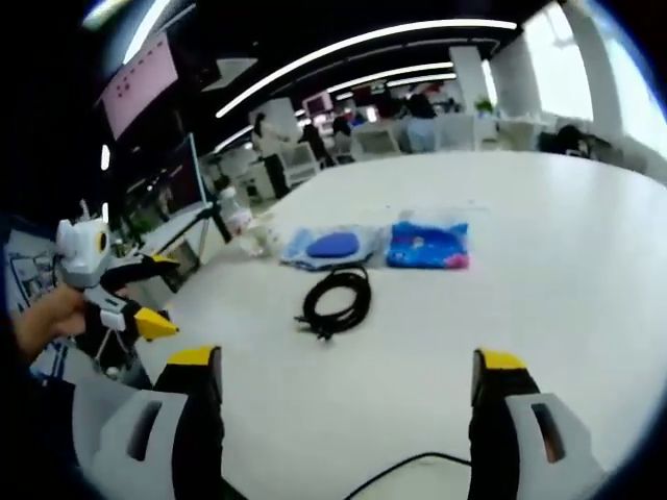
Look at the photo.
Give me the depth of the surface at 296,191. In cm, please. around 93.8 centimetres
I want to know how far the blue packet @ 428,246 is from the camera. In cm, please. around 33.6 centimetres
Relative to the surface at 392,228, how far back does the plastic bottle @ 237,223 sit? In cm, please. around 11.7 centimetres
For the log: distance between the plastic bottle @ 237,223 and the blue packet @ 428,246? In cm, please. around 41.1 centimetres
